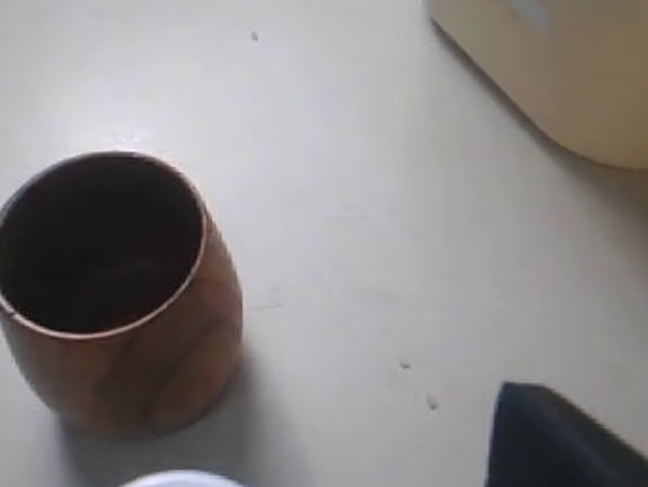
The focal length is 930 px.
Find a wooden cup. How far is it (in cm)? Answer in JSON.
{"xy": [107, 264], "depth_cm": 31.2}
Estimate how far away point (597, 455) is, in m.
0.10
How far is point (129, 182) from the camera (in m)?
0.29
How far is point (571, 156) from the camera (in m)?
0.36
